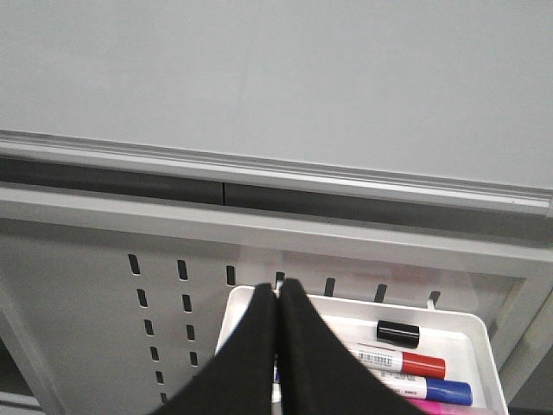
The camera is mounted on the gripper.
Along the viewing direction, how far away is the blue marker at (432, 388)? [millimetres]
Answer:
Approximately 307mm.
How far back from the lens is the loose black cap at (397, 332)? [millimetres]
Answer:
Approximately 342mm.
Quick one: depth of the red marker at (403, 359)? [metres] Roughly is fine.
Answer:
Approximately 0.32m.
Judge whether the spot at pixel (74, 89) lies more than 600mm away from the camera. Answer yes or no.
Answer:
No.
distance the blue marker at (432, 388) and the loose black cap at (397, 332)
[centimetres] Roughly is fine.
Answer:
Approximately 5cm.
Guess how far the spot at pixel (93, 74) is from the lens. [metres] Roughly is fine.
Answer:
Approximately 0.25m.
